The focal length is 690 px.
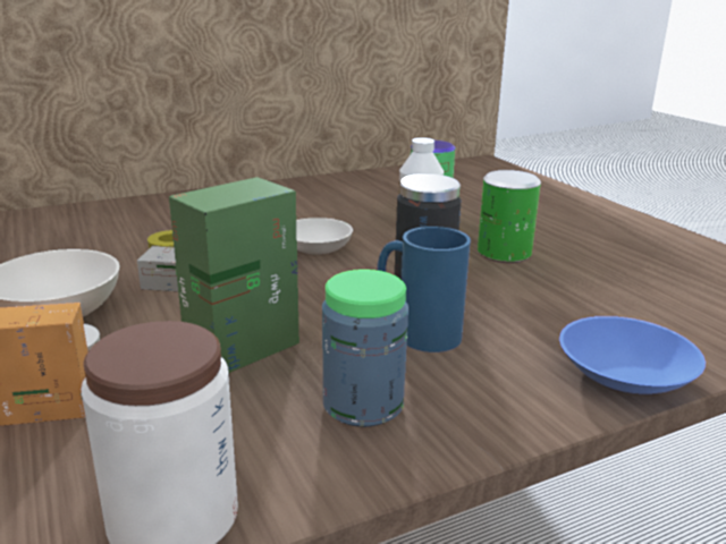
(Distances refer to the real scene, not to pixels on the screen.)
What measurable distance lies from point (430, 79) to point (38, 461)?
3.389 feet

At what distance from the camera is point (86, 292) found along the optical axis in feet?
2.33

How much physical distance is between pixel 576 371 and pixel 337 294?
0.27 meters

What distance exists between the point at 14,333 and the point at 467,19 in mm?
1063

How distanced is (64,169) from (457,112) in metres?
0.75

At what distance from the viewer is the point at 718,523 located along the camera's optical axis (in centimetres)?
140.3

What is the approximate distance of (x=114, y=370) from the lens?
15.96 inches

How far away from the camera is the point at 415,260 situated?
0.67m

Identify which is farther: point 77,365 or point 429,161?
point 429,161

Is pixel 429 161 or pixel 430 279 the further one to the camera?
pixel 429 161

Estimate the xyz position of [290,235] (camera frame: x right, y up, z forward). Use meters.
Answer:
(-0.069, 0.035, 0.658)

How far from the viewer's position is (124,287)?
83.0 centimetres

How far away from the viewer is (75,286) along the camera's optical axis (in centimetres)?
80.5

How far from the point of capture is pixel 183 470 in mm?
417

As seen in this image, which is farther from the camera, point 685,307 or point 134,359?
point 685,307

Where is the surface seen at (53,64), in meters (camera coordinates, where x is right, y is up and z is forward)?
(-0.468, 0.315, 1.036)

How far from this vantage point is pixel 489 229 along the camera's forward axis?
910mm

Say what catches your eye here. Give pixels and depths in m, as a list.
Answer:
- mug (432, 285): 0.670 m
- box (238, 266): 0.626 m
- can (508, 215): 0.889 m
- bowl (59, 279): 0.806 m
